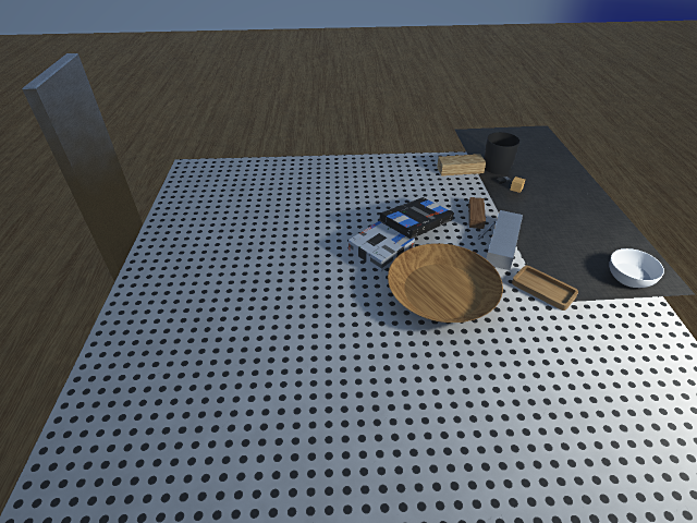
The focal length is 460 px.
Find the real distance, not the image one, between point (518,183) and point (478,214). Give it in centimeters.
16.2
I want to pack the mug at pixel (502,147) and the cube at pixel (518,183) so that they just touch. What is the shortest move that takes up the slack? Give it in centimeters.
4.7
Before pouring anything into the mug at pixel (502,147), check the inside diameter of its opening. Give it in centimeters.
7.3
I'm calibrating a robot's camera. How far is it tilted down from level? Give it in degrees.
42
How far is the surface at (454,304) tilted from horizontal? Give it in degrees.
0
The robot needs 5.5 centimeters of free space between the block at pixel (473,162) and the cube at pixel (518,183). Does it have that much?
Yep.
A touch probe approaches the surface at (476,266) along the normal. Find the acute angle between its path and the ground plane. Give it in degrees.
51
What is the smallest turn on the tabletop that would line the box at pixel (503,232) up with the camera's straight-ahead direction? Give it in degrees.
23
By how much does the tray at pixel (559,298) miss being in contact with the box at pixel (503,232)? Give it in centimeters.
1.8
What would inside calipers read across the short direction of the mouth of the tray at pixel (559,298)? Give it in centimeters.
4.5
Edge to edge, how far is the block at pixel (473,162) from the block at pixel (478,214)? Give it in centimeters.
12.6
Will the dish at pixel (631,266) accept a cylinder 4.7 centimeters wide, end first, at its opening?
Yep.
